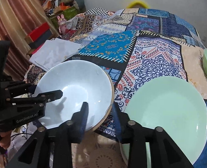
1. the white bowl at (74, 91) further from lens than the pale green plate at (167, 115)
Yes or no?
Yes
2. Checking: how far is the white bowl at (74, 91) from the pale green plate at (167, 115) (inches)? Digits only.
7.3
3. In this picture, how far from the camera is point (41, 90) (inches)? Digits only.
6.2
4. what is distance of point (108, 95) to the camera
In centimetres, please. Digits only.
13.4
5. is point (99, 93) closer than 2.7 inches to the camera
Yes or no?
No
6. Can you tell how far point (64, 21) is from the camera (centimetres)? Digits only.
74.5
